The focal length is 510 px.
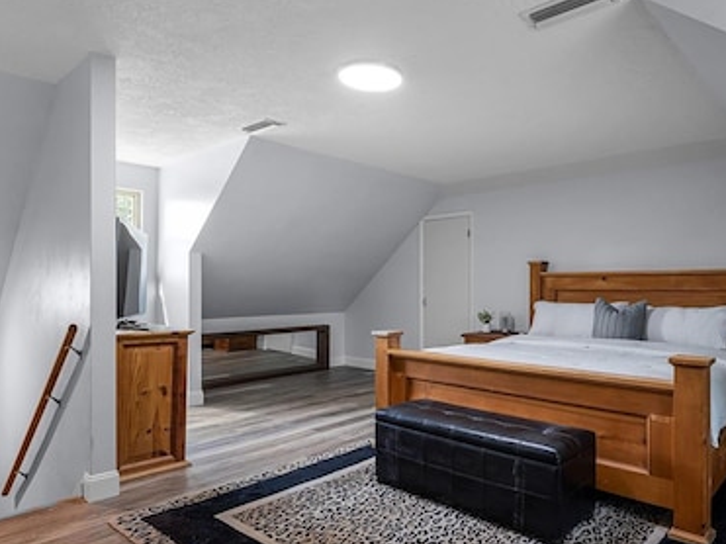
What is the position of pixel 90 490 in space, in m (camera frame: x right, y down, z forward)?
(-1.47, 1.21, 3.05)

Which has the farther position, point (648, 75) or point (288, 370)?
point (288, 370)

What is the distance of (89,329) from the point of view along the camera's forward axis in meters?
3.06

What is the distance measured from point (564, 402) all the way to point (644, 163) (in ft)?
9.48

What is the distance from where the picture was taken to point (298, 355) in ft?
25.6

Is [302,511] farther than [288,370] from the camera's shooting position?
No

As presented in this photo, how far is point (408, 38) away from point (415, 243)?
13.8ft

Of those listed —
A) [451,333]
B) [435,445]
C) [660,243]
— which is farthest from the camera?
[451,333]

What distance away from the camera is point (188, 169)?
5.22 metres

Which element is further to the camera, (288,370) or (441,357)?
(288,370)

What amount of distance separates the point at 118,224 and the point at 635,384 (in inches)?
129

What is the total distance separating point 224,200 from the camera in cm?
496

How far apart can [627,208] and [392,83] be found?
2.83m

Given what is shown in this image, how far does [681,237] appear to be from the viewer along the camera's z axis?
4266 millimetres

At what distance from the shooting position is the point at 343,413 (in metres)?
4.74

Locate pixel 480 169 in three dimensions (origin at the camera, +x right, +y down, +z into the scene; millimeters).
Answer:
(1242, -1061, 5215)

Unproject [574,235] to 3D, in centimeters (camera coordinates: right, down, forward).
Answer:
(219, -37, 504)

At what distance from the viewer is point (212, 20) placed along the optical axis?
2.57 metres

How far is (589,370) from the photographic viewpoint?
2.70 m

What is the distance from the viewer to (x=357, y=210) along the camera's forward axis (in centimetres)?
591

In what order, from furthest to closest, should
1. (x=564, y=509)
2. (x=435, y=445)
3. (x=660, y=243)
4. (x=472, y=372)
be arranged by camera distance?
(x=660, y=243), (x=472, y=372), (x=435, y=445), (x=564, y=509)

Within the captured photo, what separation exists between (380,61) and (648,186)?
3.06 metres

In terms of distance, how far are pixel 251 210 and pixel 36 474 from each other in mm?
2683
